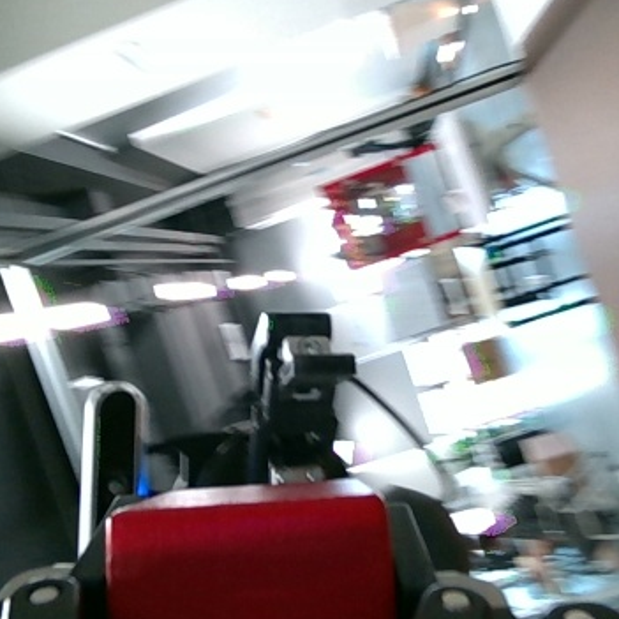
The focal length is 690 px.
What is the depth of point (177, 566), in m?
0.121
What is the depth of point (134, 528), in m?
0.125
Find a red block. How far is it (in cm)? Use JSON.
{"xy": [253, 598], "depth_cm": 12.0}
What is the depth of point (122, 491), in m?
0.314
